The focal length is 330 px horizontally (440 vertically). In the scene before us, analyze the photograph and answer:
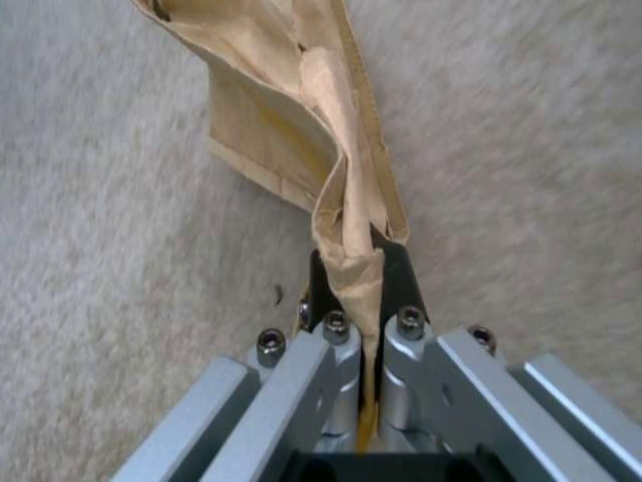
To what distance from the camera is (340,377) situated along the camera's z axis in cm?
8.8

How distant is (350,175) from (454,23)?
8.7 cm

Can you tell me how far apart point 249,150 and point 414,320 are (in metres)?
0.098

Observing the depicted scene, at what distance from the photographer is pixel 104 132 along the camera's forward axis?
0.196 metres

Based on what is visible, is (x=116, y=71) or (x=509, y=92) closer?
(x=509, y=92)

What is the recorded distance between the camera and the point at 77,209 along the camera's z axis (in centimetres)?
18.6

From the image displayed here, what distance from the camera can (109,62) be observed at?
0.696ft

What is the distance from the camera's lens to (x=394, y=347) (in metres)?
0.090

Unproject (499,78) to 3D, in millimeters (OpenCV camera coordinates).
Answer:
(74, -51, 135)

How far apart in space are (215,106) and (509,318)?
0.461 feet

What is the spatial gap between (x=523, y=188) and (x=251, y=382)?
11.0 centimetres

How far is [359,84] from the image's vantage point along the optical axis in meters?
0.151

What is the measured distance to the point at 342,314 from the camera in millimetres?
96

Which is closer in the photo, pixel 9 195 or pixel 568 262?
pixel 568 262

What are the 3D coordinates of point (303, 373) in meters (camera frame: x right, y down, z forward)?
(-0.004, 0.022, 0.072)

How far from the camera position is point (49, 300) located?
0.177 meters
